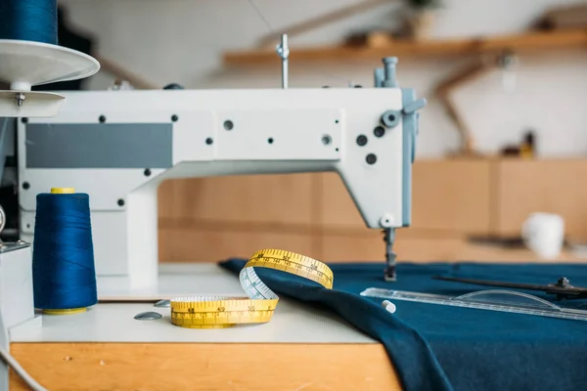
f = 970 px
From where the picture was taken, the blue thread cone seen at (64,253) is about 825 mm away.
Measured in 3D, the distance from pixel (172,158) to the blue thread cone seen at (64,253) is 169 mm.
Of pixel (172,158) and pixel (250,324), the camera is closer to pixel (250,324).
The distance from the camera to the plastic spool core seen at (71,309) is 845 mm.
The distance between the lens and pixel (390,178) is 963 mm.
